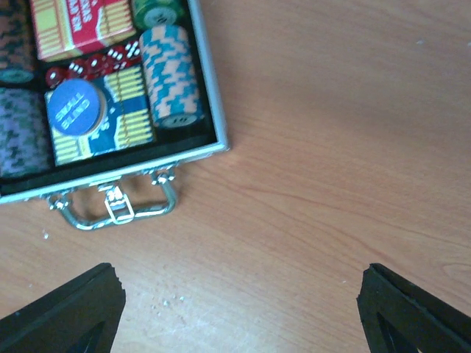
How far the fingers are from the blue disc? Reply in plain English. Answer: The Euclidean distance from the gripper fingertips to the blue disc is 20.9 cm.
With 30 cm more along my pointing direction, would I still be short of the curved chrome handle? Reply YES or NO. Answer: NO.
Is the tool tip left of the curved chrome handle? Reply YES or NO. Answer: NO.
